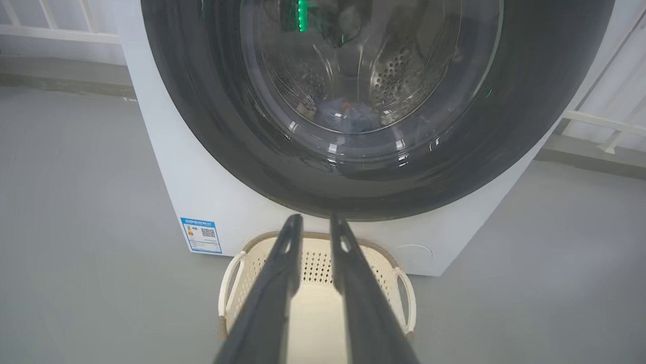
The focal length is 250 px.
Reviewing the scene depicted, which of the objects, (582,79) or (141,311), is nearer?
(582,79)

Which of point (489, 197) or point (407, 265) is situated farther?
point (407, 265)

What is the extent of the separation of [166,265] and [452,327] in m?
0.60

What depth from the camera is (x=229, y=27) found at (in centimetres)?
27.6

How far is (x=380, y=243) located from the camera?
493 mm

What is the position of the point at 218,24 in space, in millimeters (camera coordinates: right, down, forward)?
(-118, -170, 271)

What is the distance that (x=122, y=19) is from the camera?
27.0 cm

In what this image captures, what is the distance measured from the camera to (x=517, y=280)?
586mm

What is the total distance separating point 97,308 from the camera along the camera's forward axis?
432 mm

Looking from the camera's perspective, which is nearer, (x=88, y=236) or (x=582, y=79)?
(x=582, y=79)

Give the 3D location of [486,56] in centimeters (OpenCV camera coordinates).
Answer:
(18.5, -13.5, 27.4)

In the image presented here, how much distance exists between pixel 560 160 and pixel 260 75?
1472 millimetres

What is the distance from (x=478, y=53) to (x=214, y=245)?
54.8 cm

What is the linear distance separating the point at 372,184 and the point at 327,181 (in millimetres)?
66

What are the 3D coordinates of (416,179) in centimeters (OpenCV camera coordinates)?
(13.3, 0.5, 35.4)

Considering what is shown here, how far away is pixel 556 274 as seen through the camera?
2.011 ft

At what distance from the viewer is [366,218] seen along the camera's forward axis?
0.39 meters

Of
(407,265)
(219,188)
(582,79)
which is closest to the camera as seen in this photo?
(582,79)

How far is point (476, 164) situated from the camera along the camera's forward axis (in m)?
0.33

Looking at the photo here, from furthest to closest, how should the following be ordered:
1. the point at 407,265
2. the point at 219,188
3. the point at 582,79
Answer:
the point at 407,265, the point at 219,188, the point at 582,79

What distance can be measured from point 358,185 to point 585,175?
134.5 cm

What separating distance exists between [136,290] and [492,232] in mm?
894

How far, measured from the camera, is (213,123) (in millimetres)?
311
